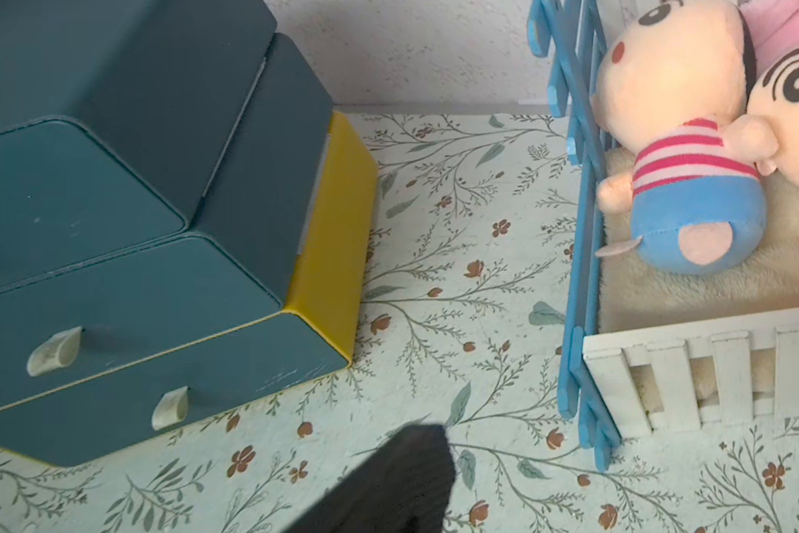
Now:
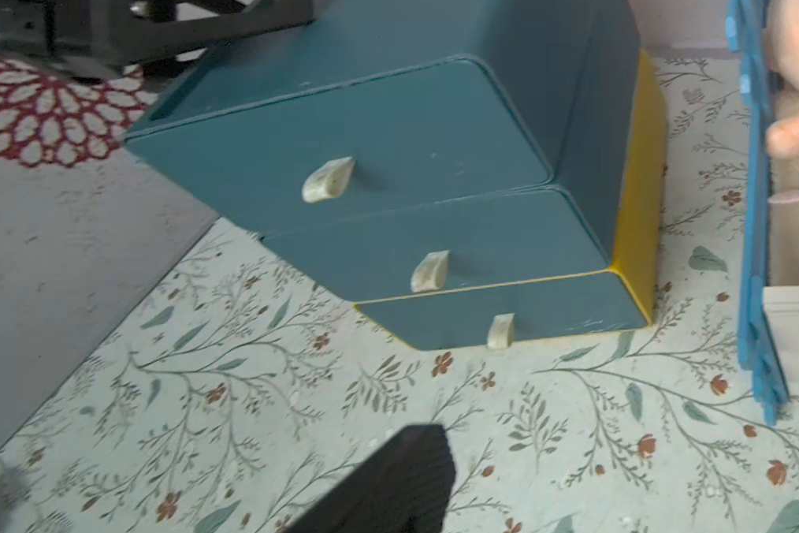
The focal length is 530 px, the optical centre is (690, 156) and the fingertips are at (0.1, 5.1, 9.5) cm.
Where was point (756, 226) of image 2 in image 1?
[581, 278]
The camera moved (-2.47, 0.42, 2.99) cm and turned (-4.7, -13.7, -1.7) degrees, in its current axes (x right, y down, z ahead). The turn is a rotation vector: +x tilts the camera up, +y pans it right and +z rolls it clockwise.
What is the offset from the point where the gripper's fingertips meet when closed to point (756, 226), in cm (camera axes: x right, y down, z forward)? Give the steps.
Same point in image 1: (581, 278)
Lens distortion: small
With the camera's turn undone = (581, 278) rotated by (4.7, 13.7, 1.7) degrees = (707, 229)
Disparity in x = 707 - 756 = -49 px
Pixels from centre = 707 - 690 = 17 px
Depth = (focal length * move right - pixels from centre * move ahead) / disparity = (530 * (-2.47) - 17 * 2.99) / (-49) = (-1309.1 - 50.83) / (-49) = -1359.93 / (-49) = 27.8 cm
Right of the camera ~ 3.4 cm
Down from the camera ~ 3.4 cm
Offset = (right, down, depth) - fingertips = (3.4, 3.4, 27.8) - (0.1, 5.1, 9.5) = (3.3, -1.7, 18.3) cm
Between the fingers? no
